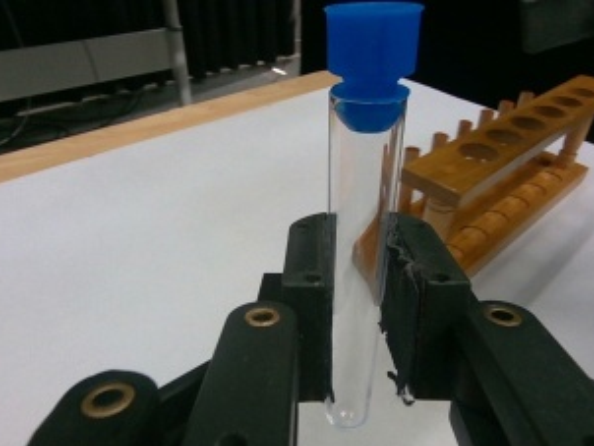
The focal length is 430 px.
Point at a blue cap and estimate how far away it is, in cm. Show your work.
Pixel: (372, 26)
Edges: (329, 53), (415, 53)
Span in the image = 415 − 329 = 86 px
True span ≈ 1.2 cm
Depth = focal length × true span / span in the image = 430 × 1.2 / 86 = 6.0 cm
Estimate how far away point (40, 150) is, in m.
0.426
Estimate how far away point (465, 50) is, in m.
1.018
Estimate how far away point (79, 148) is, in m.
0.430
